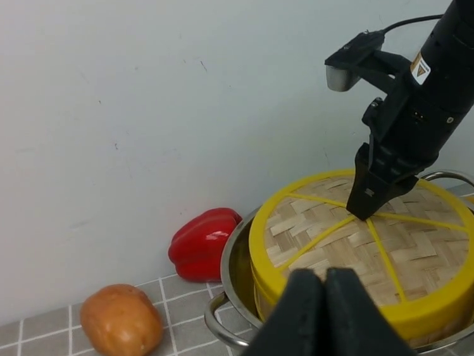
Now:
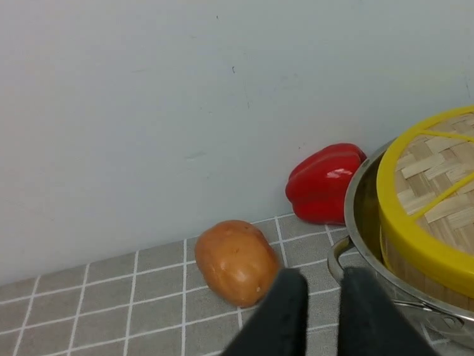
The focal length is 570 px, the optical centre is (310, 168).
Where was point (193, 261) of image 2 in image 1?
[78, 326]
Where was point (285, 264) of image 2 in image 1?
[168, 322]
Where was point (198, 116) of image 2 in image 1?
[83, 188]
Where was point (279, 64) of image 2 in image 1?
[159, 141]
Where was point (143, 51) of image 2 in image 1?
[30, 132]
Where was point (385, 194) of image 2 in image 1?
[256, 250]
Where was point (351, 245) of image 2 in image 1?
[226, 300]
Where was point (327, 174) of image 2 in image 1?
[206, 236]
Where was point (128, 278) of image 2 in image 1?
[13, 346]
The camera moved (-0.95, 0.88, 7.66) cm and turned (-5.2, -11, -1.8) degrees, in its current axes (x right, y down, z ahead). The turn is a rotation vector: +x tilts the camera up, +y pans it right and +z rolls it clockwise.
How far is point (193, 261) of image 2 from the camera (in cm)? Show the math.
In image 1: (78, 326)
Lens distortion: small
Corrected for the turn = (78, 326) rotated by (5.2, 11, 1.8) degrees = (197, 259)
Shift in x = 197 - 193 = 4 px, too small to triangulate
Depth ≈ 53.7 cm
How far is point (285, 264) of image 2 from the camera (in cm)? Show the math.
In image 1: (168, 322)
Lens distortion: small
Corrected for the turn = (168, 322) rotated by (5.2, 11, 1.8) degrees = (278, 261)
Shift in x = 278 - 285 = -7 px, too small to triangulate
Depth ≈ 51.4 cm
